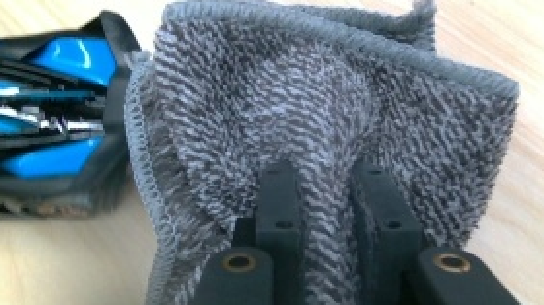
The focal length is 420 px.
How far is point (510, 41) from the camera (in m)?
0.183
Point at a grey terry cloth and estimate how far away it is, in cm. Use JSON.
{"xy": [317, 88], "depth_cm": 9.4}
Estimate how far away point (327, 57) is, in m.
0.096
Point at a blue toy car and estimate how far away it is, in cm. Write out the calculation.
Pixel: (0, 129)
Endpoints: (4, 39), (8, 212)
Span in pixels = √((8 − 4)² + (212 − 39)²) = 173 px
Physical span ≈ 6.1 cm
Depth = focal length × physical span / span in pixels = 420 × 6.1 / 173 = 14.8 cm
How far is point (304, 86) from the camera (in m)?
0.094
